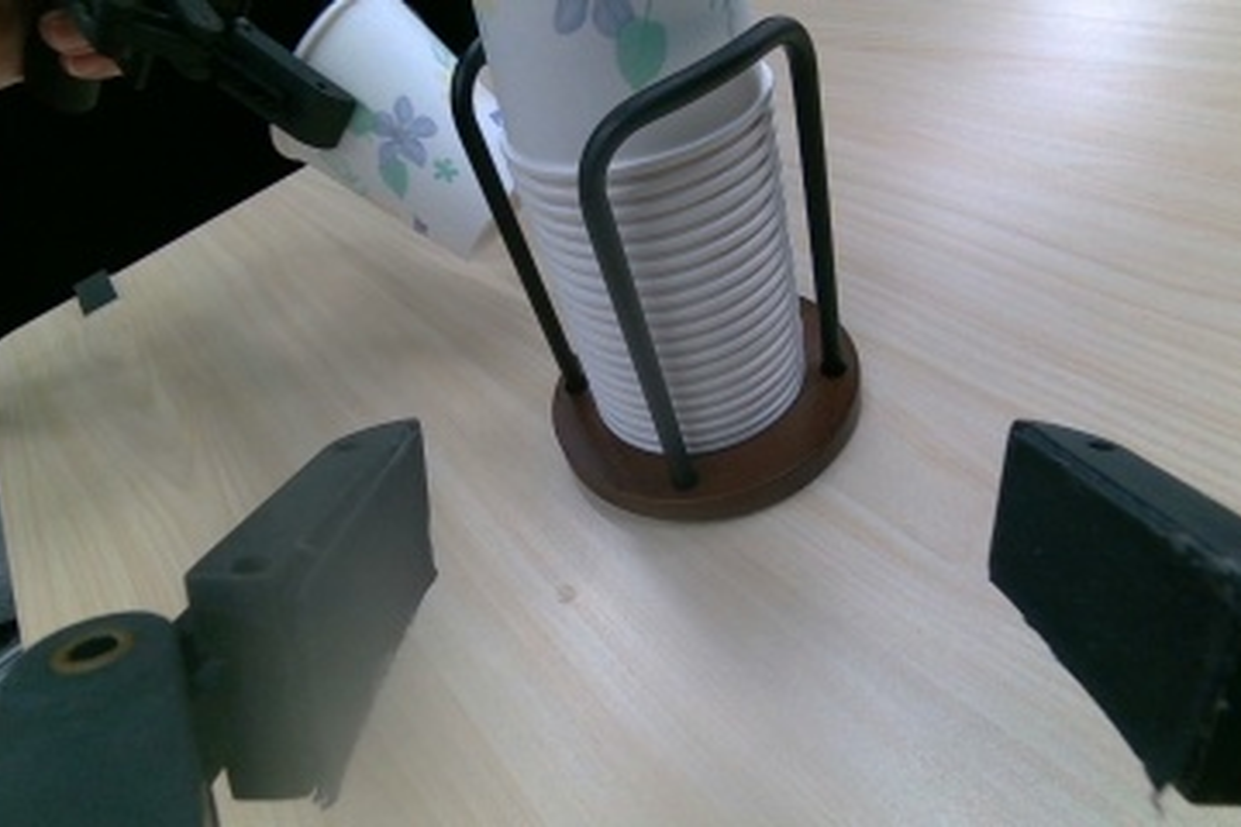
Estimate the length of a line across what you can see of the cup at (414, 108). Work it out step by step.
Real size ≈ 5.8 cm
Opposite edges: (365, 194), (448, 50)
Size in pixels = √((448 − 365)² + (194 − 50)²) = 166 px
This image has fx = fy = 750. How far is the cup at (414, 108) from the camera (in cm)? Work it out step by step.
Depth = focal length × real size ÷ size in pixels = 750 × 5.8 ÷ 166 = 26.2 cm
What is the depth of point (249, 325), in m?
0.38
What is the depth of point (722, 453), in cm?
23.3
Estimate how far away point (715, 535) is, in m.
0.23
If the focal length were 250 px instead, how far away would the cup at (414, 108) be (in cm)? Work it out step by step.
Depth = focal length × real size ÷ size in pixels = 250 × 5.8 ÷ 166 = 8.7 cm
